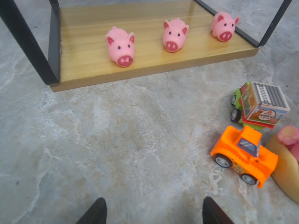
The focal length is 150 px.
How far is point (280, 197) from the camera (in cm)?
11.8
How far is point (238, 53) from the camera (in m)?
0.221
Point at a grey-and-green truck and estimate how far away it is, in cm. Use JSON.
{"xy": [258, 105], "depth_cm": 12.4}
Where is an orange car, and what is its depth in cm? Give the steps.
Location: (245, 155)
Edge pixels: (236, 170), (260, 133)
Size in pixels = sqrt((260 - 236)^2 + (170 - 133)^2) = 44 px
Physical size: about 3.3 cm
Distance = focal length * physical size / size in pixels = 150 * 3.3 / 44 = 11.2 cm
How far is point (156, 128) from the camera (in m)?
0.147
